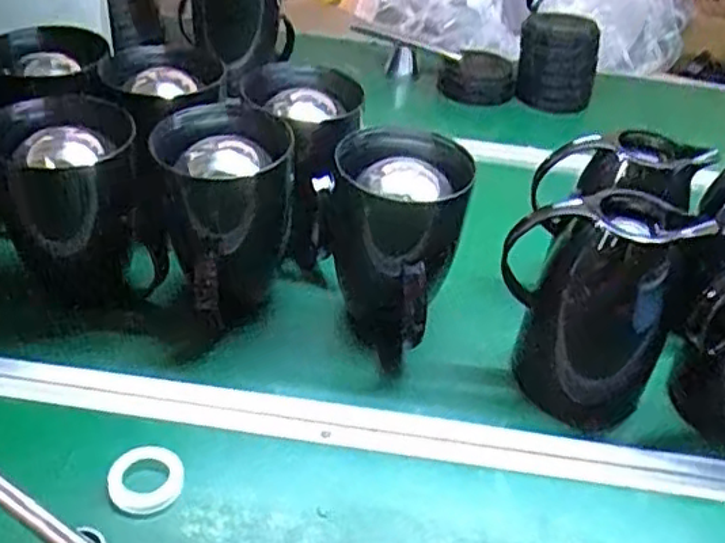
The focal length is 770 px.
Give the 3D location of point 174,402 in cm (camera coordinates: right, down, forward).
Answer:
(-16.9, 11.8, 68.9)

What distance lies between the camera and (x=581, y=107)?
51.62 inches

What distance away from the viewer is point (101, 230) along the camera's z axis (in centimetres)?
78.2

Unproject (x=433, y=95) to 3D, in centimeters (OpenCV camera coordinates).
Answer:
(12.4, -30.6, 133.4)

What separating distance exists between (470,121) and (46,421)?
895 millimetres

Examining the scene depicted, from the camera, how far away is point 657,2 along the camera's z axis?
167.2 centimetres

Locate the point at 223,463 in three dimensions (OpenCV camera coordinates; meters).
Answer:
(-0.117, 0.162, 0.645)

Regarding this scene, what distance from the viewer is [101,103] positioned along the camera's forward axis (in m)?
0.725

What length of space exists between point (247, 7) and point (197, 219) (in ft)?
1.530

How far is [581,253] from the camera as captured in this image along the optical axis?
2.190 feet

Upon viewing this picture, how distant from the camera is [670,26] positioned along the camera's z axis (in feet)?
5.699

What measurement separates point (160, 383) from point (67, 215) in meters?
0.201

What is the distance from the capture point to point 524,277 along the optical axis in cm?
86.7

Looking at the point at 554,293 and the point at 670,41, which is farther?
the point at 670,41

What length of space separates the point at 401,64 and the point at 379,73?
4.1 cm

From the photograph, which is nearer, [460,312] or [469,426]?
[469,426]

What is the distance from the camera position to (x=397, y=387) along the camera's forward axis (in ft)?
2.418

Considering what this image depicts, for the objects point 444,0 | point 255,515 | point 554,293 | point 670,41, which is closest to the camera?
point 255,515

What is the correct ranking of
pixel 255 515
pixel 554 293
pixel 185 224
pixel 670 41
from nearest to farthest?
1. pixel 255 515
2. pixel 554 293
3. pixel 185 224
4. pixel 670 41

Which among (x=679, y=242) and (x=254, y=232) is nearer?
(x=679, y=242)

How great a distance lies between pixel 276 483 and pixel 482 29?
157.5 centimetres

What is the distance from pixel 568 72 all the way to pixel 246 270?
72.3cm

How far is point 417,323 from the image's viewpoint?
28.21 inches
